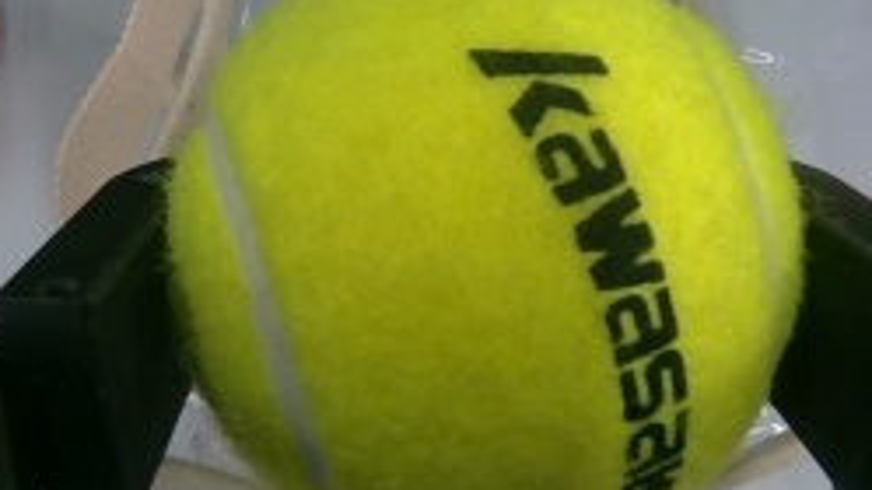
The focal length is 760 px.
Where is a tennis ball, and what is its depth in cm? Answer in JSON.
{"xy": [485, 211], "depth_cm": 6.0}
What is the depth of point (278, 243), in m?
0.063
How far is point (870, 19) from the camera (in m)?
0.354
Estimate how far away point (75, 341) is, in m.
0.068
